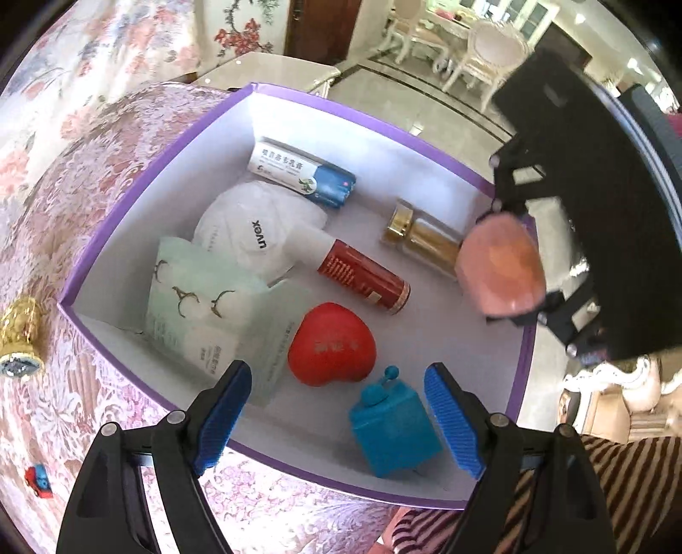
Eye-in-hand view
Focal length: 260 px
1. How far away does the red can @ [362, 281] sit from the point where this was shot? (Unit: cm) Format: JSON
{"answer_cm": 23.0}
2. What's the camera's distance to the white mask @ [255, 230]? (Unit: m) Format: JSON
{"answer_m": 0.227}
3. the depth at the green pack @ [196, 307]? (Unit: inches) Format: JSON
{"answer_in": 7.2}
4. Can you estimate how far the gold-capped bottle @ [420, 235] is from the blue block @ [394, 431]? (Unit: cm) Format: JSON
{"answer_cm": 18.9}
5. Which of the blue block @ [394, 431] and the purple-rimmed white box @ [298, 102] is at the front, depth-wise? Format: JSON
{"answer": "blue block"}
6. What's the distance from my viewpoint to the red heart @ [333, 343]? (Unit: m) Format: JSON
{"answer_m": 0.197}
